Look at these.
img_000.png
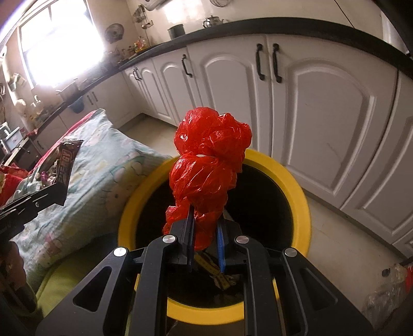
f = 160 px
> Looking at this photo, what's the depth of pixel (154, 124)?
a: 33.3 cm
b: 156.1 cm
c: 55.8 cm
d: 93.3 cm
b
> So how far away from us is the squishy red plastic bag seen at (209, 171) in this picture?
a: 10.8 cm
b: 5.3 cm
a
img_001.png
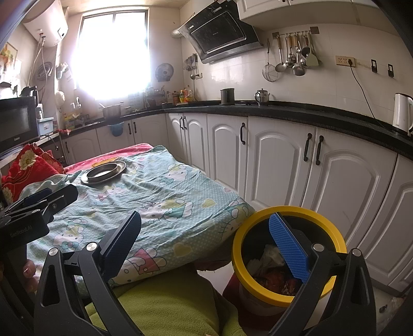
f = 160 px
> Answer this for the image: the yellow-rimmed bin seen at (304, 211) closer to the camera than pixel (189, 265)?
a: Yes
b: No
b
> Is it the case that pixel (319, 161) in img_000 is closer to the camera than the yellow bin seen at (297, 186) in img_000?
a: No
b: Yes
a
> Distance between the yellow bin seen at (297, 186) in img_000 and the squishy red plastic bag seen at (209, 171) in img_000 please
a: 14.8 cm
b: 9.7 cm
a
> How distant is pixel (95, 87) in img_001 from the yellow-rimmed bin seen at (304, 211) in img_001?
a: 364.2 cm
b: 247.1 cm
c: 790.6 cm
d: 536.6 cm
b
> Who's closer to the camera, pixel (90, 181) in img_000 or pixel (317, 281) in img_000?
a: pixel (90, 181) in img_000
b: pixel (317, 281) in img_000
b
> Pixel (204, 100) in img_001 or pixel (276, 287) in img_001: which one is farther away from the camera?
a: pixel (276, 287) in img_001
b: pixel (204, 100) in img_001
b
